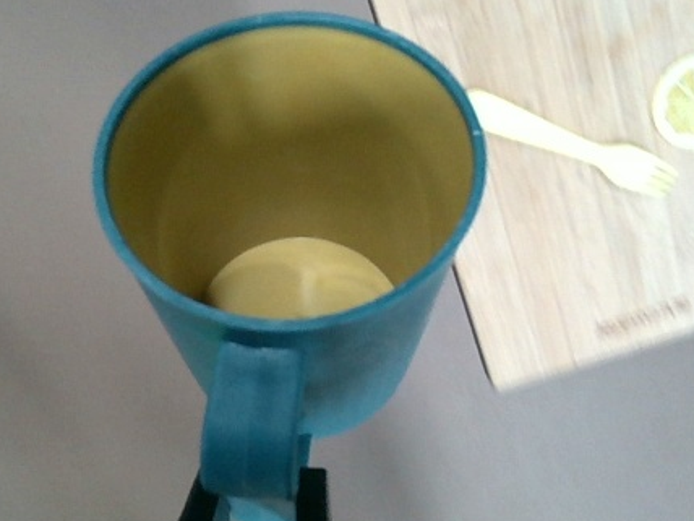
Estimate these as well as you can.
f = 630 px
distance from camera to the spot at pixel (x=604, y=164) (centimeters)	45.4
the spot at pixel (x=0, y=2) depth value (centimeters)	42.1
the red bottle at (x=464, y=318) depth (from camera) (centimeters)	no red bottle in view
